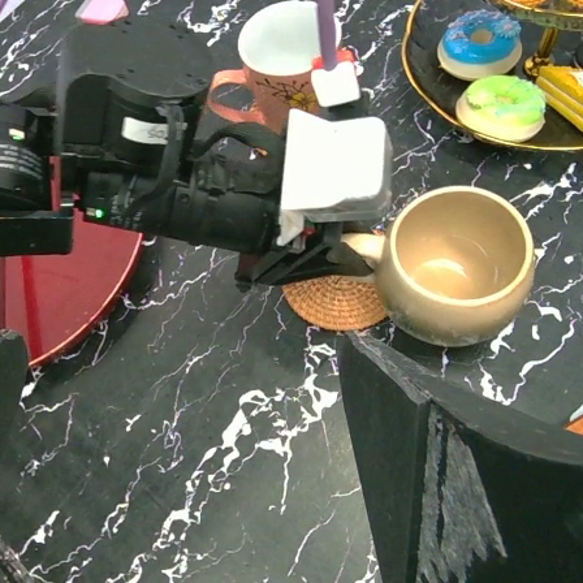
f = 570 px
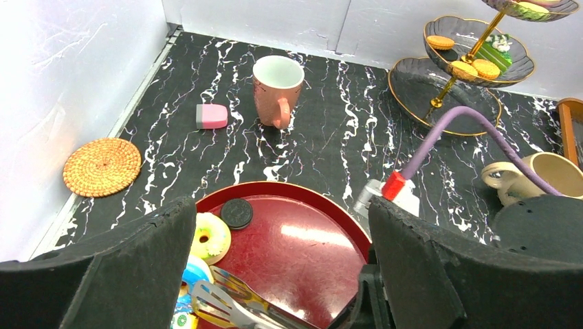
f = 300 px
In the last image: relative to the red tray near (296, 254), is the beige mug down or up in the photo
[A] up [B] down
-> A
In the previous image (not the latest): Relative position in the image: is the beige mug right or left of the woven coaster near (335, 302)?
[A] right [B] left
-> A
